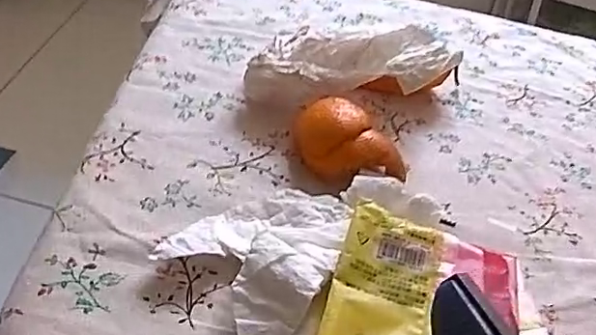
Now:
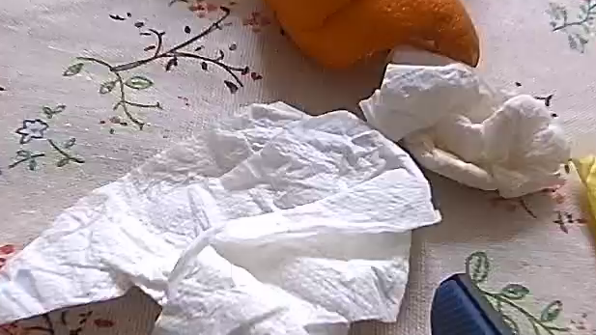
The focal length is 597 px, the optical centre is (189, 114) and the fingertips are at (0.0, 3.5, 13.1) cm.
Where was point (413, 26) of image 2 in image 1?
[370, 158]
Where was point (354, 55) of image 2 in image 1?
[338, 172]
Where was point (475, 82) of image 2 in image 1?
[400, 187]
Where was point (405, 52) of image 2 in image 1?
[364, 171]
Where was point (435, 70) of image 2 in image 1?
[379, 179]
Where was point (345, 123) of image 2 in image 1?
[330, 200]
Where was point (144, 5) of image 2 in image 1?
[227, 138]
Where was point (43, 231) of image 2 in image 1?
[185, 229]
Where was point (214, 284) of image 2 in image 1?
[271, 243]
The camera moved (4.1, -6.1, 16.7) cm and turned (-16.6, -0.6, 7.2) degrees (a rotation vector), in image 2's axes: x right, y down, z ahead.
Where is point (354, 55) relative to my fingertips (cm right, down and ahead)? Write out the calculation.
In image 1: (338, 172)
Lens distortion: small
Without the rotation = (338, 172) rotated by (16.6, 0.6, -7.2) degrees = (343, -22)
Shift in y = -22 - 55 = -77 px
Pixels from centre = -22 - 114 = -136 px
Depth = (focal length × move down - pixels from centre × move ahead) / shift = (597 × (-6.1) - (-136) × 16.7) / (-77) = (-3641.7 - (-2271.2)) / (-77) = -1370.5 / (-77) = 17.8 cm
Right of the camera ≈ 5.1 cm
Down from the camera ≈ -1.8 cm
From the fingertips = (right, down, depth) - fingertips = (5.1, -1.8, 17.8) - (0.0, 3.5, 13.1) = (5.1, -5.3, 4.7) cm
Between the fingers? no
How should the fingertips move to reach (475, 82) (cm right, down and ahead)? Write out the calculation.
In image 1: (400, 187)
Lens distortion: noticeable, but triangulation still works here
Without the rotation = (400, 187) rotated by (16.6, 0.6, -7.2) degrees = (407, -15)
Shift in y = -15 - 82 = -97 px
Pixels from centre = -15 - 114 = -129 px
Depth = (focal length × move down - pixels from centre × move ahead) / shift = (597 × (-6.1) - (-129) × 16.7) / (-97) = (-3641.7 - (-2154.3)) / (-97) = -1487.4 / (-97) = 15.3 cm
Right of the camera ≈ 8.0 cm
Down from the camera ≈ -0.9 cm
From the fingertips = (right, down, depth) - fingertips = (8.0, -0.9, 15.3) - (0.0, 3.5, 13.1) = (8.0, -4.4, 2.2) cm
Between the fingers? no
